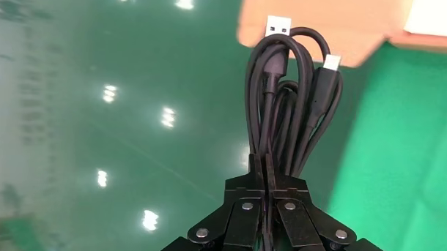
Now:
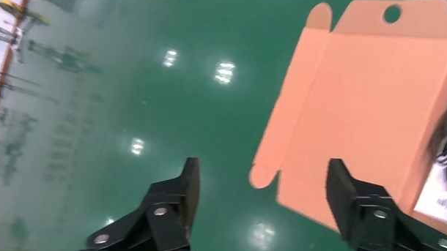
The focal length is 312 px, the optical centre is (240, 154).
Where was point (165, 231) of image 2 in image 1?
on the gripper
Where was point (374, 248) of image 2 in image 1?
on the gripper
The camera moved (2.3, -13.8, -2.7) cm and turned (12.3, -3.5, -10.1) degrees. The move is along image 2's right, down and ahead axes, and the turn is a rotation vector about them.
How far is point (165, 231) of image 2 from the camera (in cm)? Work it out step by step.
Match in image 1: it moves with the camera, so can't triangulate
Depth by eye ≈ 10.4 cm
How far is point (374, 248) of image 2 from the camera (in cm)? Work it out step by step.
Match in image 1: it moves with the camera, so can't triangulate
Depth by eye ≈ 9.7 cm
